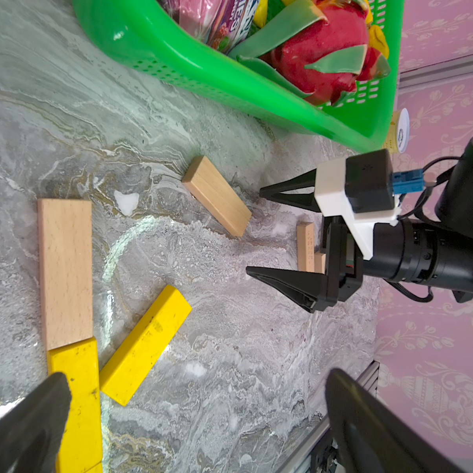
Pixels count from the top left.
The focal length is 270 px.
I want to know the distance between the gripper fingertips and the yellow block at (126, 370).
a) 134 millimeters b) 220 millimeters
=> a)
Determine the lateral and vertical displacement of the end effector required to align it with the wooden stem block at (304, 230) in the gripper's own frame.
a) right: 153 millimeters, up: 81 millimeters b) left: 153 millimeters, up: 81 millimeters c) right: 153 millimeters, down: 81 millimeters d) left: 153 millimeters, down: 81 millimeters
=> c)
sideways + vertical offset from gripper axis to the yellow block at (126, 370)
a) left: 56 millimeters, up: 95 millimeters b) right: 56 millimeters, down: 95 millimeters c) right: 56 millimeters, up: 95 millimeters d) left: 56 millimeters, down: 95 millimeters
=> d)
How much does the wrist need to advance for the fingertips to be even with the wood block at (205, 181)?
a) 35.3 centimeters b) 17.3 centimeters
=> b)
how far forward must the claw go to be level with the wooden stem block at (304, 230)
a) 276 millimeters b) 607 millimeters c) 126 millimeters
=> a)
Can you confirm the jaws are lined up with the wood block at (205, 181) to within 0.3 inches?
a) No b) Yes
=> a)
